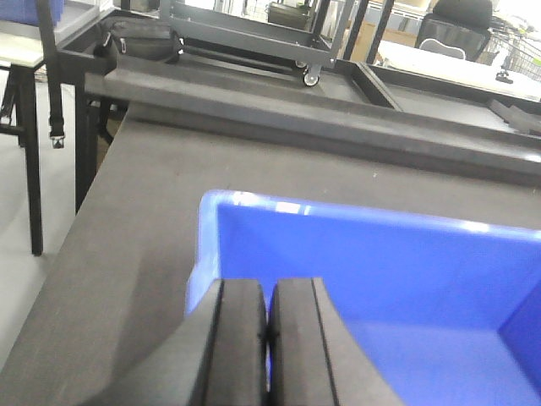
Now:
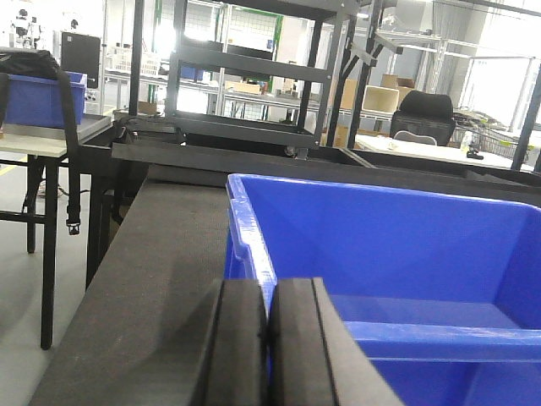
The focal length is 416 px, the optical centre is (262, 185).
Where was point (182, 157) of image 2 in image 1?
[168, 96]
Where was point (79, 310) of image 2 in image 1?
[21, 340]
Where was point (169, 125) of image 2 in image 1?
[163, 29]
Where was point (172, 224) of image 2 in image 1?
[148, 193]
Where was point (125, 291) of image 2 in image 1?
[79, 307]
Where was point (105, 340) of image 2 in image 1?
[46, 391]
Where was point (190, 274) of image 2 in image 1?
[159, 280]
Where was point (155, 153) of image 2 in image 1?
[136, 90]
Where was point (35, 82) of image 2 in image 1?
out of view
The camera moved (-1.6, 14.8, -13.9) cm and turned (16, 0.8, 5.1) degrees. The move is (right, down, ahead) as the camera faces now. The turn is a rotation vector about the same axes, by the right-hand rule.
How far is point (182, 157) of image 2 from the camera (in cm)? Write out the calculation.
In image 1: (168, 96)
Lens distortion: small
Corrected for the turn = (168, 96) rotated by (-16, -0.8, -5.1) degrees = (161, 222)
Shift in y = 222 - 157 = 65 px
Pixels from centre = 222 - 185 = 37 px
Depth = (focal length * move down - pixels from centre * move ahead) / shift = (416 * 14.8 - 37 * (-13.9)) / 65 = (6156.8 - (-514.3)) / 65 = 6671.1 / 65 = 102.6 cm
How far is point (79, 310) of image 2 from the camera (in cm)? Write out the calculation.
In image 1: (21, 340)
Lens distortion: small
Corrected for the turn = (21, 340) rotated by (-16, -0.8, -5.1) degrees = (-7, 521)
Shift in y = 521 - 310 = 211 px
Pixels from centre = 521 - 185 = 336 px
Depth = (focal length * move down - pixels from centre * move ahead) / shift = (416 * 14.8 - 336 * (-13.9)) / 211 = (6156.8 - (-4670.4)) / 211 = 10827.2 / 211 = 51.3 cm
